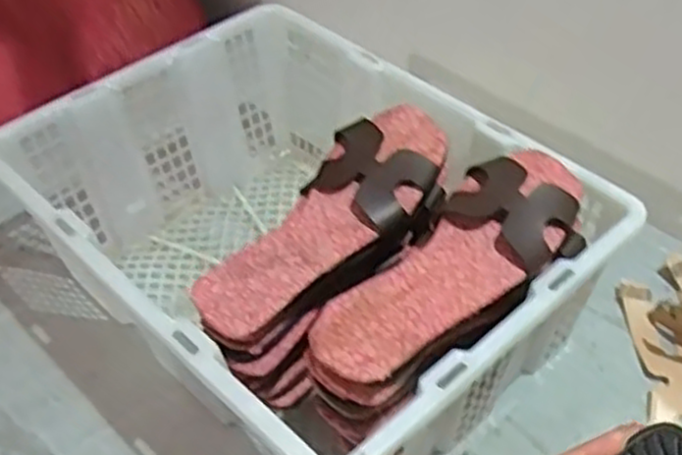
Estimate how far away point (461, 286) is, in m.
0.52
